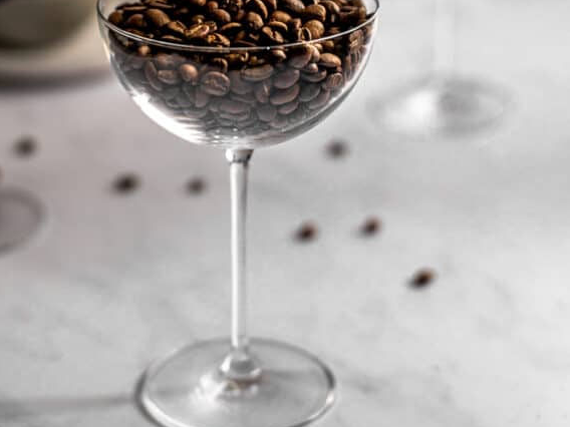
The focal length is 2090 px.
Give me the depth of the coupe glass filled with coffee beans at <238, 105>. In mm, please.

about 697 mm

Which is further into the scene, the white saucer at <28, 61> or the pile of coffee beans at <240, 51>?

the white saucer

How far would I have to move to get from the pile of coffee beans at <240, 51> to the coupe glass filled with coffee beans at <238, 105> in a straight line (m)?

about 0.02 m

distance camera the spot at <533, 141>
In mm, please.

about 979 mm

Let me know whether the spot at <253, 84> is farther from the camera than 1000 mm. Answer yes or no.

no

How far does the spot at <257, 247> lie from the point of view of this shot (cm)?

about 88 cm

